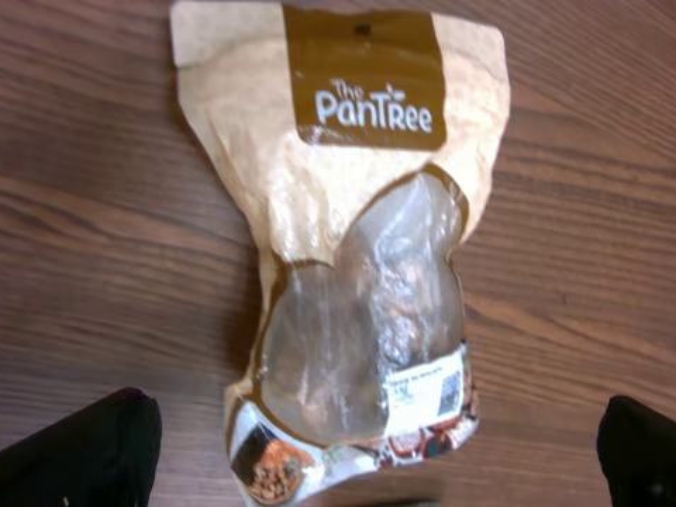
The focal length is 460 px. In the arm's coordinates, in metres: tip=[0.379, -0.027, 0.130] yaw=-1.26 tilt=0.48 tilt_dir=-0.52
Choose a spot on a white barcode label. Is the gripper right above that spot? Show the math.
White barcode label: pixel (424, 389)
Where the gripper would land: (284, 305)
Error right in the picture: about 0.065 m
Error up in the picture: about -0.046 m
Picture right, in the arm's axes = (cos(yaw), sin(yaw)) = (cos(-1.26), sin(-1.26)) = (0.306, -0.952)
Picture up, in the arm's axes = (-sin(yaw), cos(yaw)) = (0.952, 0.306)
Move = error right * picture right + error up * picture up = 0.065 * (0.306, -0.952) + (-0.046) * (0.952, 0.306) = (-0.024, -0.076) m
Goal = tip + move = (0.379, -0.027) + (-0.024, -0.076) = (0.355, -0.103) m
Length of the move = sqrt((-0.024)^2 + (-0.076)^2) = 0.080 m
Lined up (within 0.02 m)? 0.080 >= 0.02, so no
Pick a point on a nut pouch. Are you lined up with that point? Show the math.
Nut pouch: pixel (347, 106)
Where the gripper would land: (284, 305)
Error right in the picture: about 0.025 m
Error up in the picture: about 0.079 m
Picture right, in the arm's axes = (cos(yaw), sin(yaw)) = (cos(-1.26), sin(-1.26)) = (0.306, -0.952)
Picture up, in the arm's axes = (-sin(yaw), cos(yaw)) = (0.952, 0.306)
Move = error right * picture right + error up * picture up = 0.025 * (0.306, -0.952) + 0.079 * (0.952, 0.306) = (0.083, 0.000) m
Goal = tip + move = (0.379, -0.027) + (0.083, 0.000) = (0.462, -0.027) m
Length of the move = sqrt(0.083^2 + 0.000^2) = 0.083 m
Lined up (within 0.02 m)? 0.083 >= 0.02, so no
